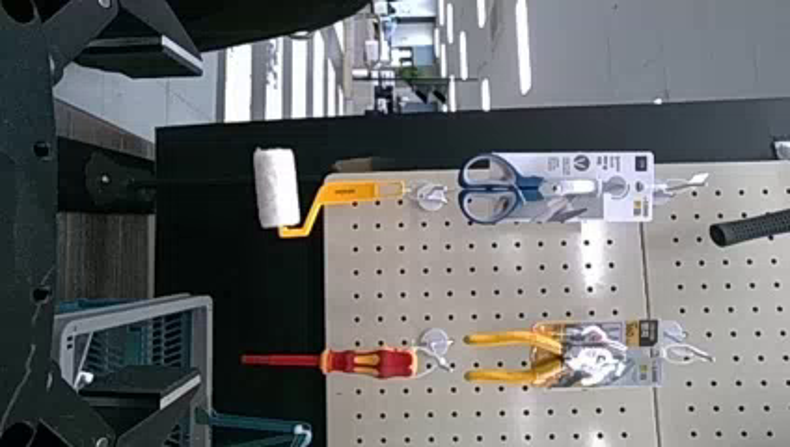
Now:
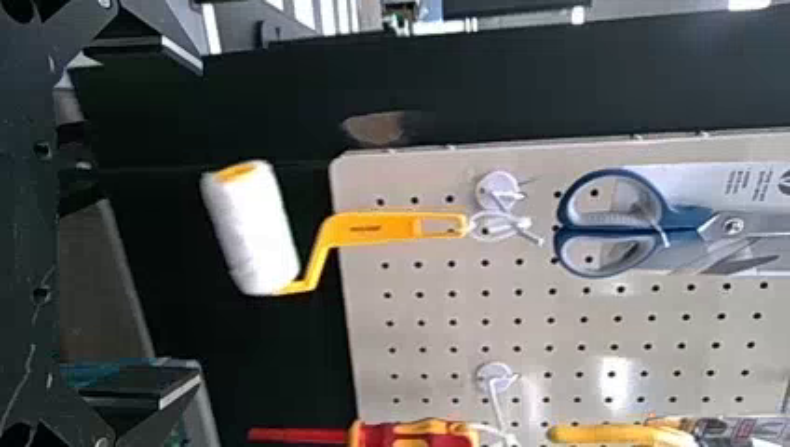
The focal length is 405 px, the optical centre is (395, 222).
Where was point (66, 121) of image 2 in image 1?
[144, 157]
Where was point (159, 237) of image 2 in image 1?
[186, 243]
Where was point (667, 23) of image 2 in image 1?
[527, 112]
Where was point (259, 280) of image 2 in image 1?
[278, 215]
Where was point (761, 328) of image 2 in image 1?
[618, 298]
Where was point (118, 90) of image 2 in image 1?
[185, 140]
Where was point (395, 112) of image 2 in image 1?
[368, 158]
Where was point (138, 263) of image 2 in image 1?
[163, 265]
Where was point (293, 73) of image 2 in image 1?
[304, 133]
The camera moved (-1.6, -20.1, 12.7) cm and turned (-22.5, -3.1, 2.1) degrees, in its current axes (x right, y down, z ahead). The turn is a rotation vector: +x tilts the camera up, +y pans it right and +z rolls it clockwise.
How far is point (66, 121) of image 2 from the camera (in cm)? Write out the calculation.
Match in image 1: (144, 157)
Lens distortion: small
Without the rotation = (144, 157) rotated by (22.5, 3.1, -2.1) degrees = (133, -11)
Disparity in y = -11 - 121 = -132 px
Pixels from centre = -11 - 222 = -233 px
Depth = (focal length · move down - pixels from centre · move ahead) / disparity = (405 · (-20.1) - (-233) · 12.7) / (-132) = (-8140.5 - (-2959.1)) / (-132) = -5181.4 / (-132) = 39.3 cm
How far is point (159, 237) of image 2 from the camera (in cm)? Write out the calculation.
Match in image 1: (186, 243)
Lens distortion: small
Without the rotation = (186, 243) rotated by (22.5, 3.1, -2.1) degrees = (201, 88)
Disparity in y = 88 - 237 = -149 px
Pixels from centre = 88 - 222 = -134 px
Depth = (focal length · move down - pixels from centre · move ahead) / disparity = (405 · (-20.1) - (-134) · 12.7) / (-149) = (-8140.5 - (-1701.8)) / (-149) = -6438.7 / (-149) = 43.2 cm
